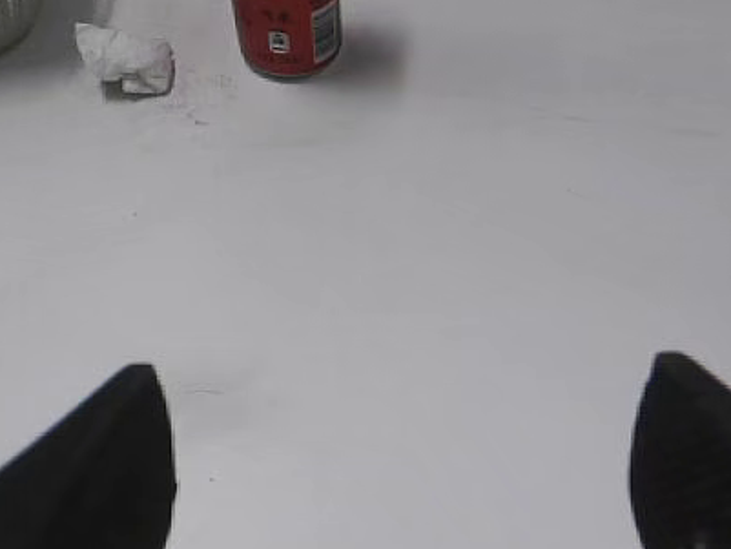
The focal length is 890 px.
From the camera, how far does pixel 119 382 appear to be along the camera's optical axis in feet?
0.37

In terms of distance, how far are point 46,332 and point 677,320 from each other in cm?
27.1

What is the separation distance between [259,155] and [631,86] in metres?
0.20

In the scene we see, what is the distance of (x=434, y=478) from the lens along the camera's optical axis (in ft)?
1.13

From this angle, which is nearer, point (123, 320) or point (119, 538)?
point (119, 538)

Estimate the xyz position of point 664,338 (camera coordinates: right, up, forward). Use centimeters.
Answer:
(12.7, -2.7, 37.5)

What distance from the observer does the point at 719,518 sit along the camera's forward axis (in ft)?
0.31

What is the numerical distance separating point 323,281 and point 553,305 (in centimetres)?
10.3

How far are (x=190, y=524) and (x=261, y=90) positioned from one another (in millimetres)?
239

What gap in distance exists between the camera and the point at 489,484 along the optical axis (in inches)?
13.48

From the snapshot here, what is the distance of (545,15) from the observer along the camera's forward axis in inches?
20.05

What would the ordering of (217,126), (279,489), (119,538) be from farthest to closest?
(217,126), (279,489), (119,538)

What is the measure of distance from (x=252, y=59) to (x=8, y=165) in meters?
0.13

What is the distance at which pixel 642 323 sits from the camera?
0.38 metres

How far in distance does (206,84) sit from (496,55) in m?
0.16

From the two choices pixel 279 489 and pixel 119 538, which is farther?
pixel 279 489

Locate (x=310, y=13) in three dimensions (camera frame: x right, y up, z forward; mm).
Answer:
(-28, 132, 451)

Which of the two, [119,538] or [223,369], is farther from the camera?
[223,369]

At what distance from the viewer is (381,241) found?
16.41 inches

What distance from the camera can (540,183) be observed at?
43.3 centimetres

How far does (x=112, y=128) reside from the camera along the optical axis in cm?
47.1

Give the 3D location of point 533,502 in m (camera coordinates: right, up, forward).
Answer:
(0.063, -0.086, 0.337)

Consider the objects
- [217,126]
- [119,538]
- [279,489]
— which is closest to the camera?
[119,538]
